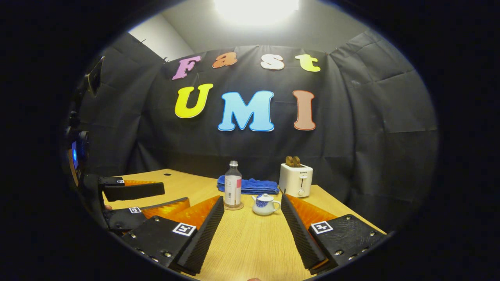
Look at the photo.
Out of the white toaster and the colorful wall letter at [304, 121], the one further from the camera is the colorful wall letter.
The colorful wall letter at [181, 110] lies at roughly 78.0 cm from the camera.
